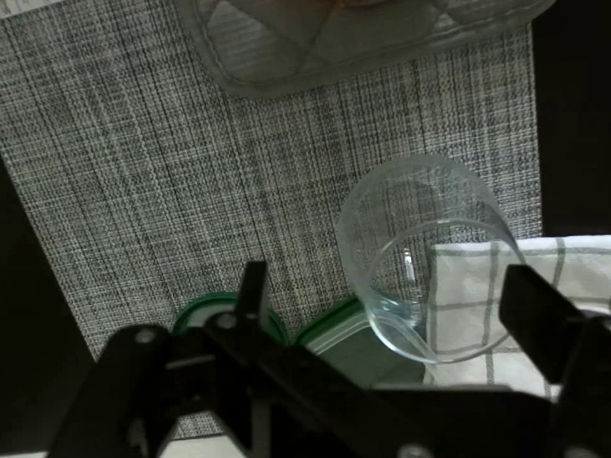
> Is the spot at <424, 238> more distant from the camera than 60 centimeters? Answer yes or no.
no
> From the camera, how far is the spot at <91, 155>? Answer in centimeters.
Approximately 29.6 centimeters.
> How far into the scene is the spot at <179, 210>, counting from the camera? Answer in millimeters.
The depth is 308 millimeters.
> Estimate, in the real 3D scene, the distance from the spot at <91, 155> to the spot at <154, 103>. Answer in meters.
It's about 0.055 meters.
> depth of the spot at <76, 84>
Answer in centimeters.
I'd say 28.0 centimeters.
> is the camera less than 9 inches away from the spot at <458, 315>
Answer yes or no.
no
